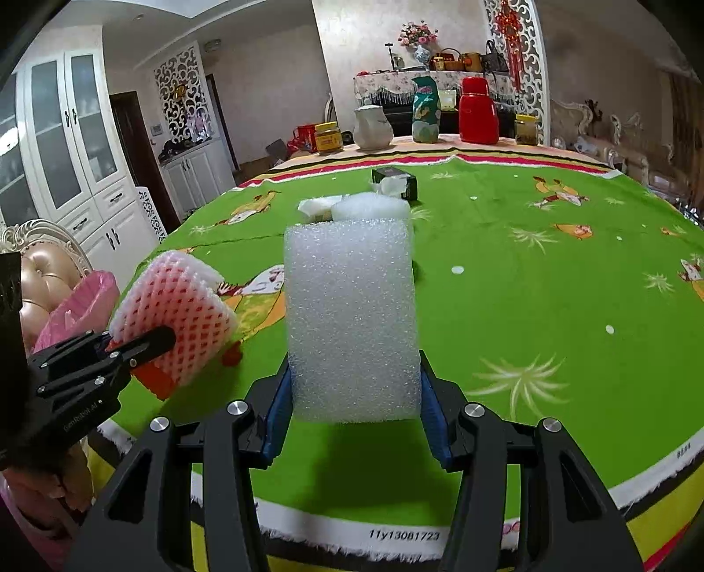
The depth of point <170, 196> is 108.7 in.
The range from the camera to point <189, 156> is 100.3 in.
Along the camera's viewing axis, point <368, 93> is 76.5 in out.
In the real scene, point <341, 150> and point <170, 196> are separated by 123.2 in, point to point.
